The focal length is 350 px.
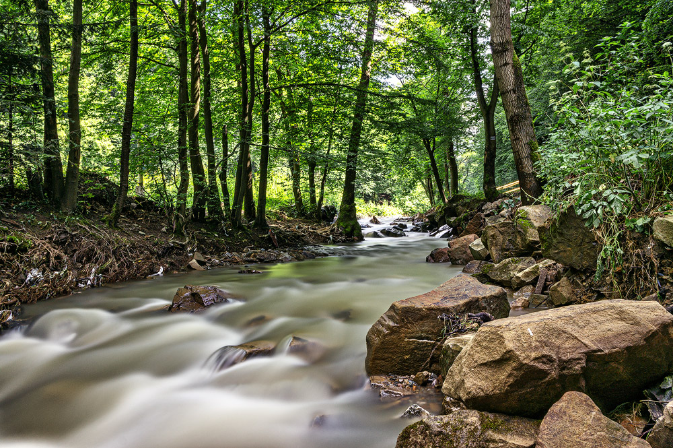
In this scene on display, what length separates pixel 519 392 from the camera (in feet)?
7.05

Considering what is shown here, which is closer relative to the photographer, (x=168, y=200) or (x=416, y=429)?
(x=416, y=429)

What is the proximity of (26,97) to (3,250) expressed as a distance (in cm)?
311

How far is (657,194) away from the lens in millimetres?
3371

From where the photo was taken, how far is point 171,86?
1137 centimetres

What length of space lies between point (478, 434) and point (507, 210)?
7.46 m

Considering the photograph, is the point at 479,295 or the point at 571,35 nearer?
the point at 479,295

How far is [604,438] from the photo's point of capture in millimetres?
1716

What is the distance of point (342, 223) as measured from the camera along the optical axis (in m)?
14.9

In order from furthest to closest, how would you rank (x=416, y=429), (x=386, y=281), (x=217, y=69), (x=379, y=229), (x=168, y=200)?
1. (x=379, y=229)
2. (x=217, y=69)
3. (x=168, y=200)
4. (x=386, y=281)
5. (x=416, y=429)

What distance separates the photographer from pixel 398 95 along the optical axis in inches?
426

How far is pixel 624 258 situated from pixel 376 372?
267 cm

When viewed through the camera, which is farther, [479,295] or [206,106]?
[206,106]

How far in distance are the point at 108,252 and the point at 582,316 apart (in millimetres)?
7419

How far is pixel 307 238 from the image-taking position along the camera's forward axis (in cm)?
1309

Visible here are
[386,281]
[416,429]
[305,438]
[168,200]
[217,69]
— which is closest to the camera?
[416,429]

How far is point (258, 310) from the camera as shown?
5328 millimetres

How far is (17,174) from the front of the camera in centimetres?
693

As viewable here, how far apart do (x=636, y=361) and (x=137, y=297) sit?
621 cm

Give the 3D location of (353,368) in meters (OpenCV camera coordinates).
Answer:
(0.17, 1.42, 3.49)

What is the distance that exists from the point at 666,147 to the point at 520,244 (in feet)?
8.81

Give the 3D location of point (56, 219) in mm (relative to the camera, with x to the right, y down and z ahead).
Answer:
(-5245, -76, 6641)

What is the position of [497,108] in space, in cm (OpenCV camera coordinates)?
(1073, -769, 2372)
